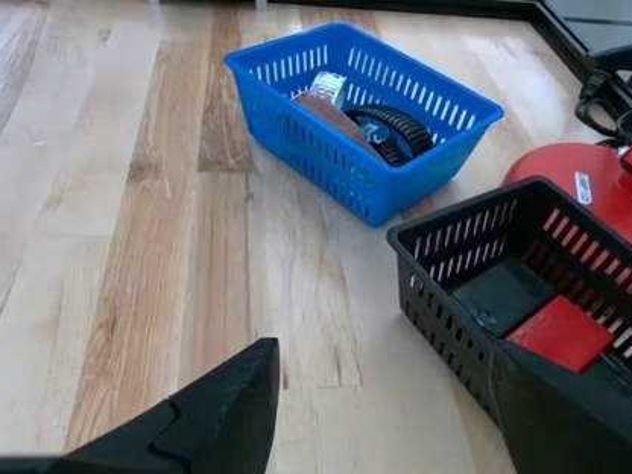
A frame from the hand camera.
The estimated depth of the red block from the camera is 250 mm.
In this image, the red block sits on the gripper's right.
